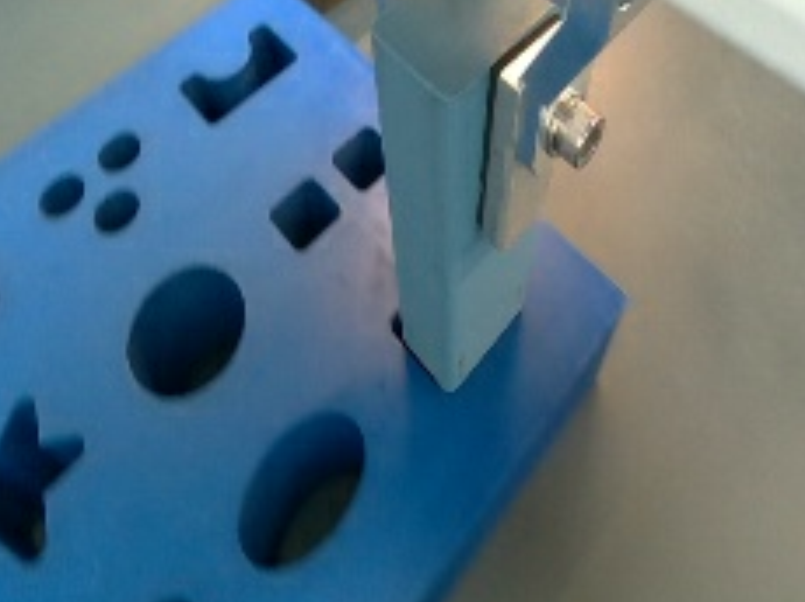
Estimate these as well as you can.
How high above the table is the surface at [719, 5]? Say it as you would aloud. Eighteen centimetres.
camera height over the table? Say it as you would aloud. Twenty-two centimetres.
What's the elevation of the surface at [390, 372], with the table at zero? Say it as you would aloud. Five centimetres.
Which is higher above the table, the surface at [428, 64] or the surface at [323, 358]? The surface at [428, 64].
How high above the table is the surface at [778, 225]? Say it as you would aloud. Zero centimetres.
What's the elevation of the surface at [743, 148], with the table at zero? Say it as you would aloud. Zero centimetres.
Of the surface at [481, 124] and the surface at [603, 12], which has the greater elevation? The surface at [603, 12].
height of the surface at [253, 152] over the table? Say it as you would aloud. Five centimetres.
